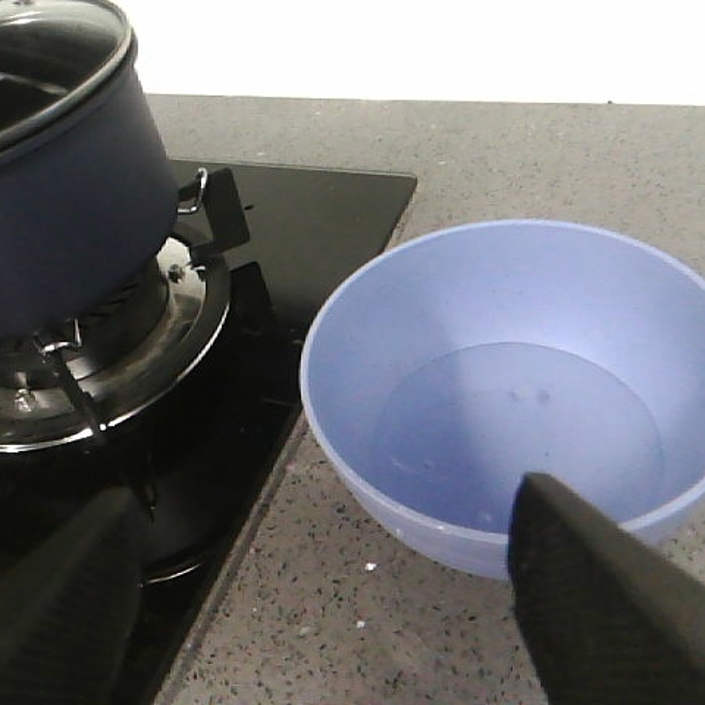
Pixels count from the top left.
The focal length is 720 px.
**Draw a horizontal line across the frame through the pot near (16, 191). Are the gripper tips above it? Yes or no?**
no

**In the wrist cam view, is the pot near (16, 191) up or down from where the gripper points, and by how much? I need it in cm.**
up by 2.7 cm

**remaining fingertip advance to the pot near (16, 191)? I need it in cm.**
17.4 cm

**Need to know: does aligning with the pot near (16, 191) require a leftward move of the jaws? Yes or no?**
yes

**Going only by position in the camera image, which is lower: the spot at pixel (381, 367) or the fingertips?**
the fingertips

